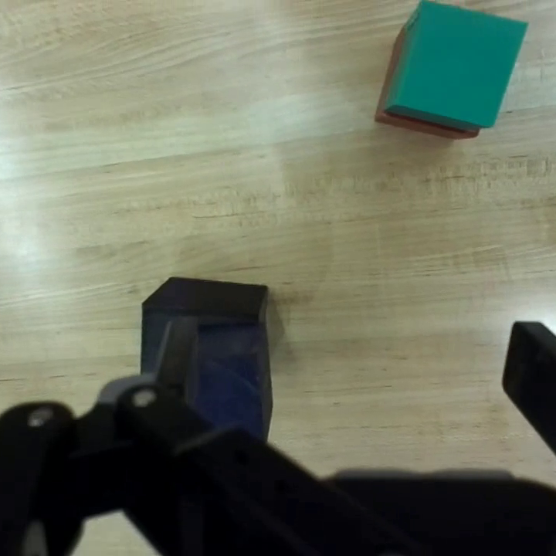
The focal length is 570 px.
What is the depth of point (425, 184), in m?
0.351
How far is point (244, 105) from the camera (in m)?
0.355
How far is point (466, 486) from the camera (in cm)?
9.3
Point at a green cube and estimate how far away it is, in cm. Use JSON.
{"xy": [453, 70], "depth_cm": 25.0}
